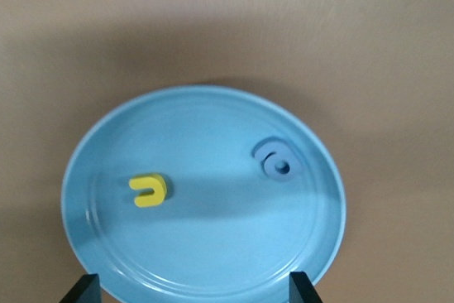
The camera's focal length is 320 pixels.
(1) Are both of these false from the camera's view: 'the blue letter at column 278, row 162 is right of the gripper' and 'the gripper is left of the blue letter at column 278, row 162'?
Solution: no
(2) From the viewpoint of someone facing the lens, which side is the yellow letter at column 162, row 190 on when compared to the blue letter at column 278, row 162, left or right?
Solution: right
